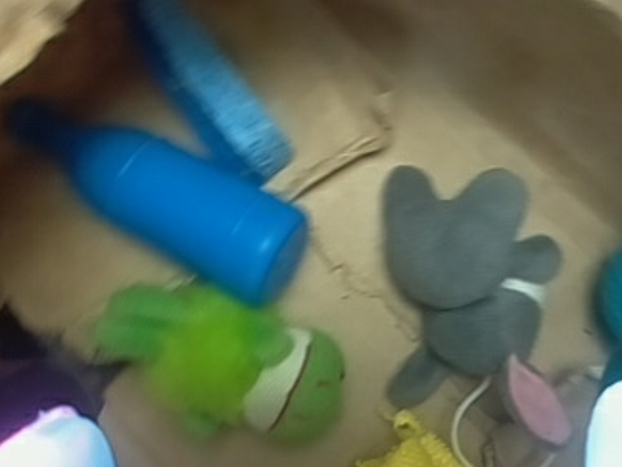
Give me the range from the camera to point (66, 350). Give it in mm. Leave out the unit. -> 211
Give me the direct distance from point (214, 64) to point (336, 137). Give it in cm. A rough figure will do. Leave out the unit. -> 5
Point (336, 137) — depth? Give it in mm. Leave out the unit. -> 212
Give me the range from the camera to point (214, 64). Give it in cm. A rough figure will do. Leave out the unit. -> 19
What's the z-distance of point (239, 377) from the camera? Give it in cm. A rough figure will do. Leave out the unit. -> 18
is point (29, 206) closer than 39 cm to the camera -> yes
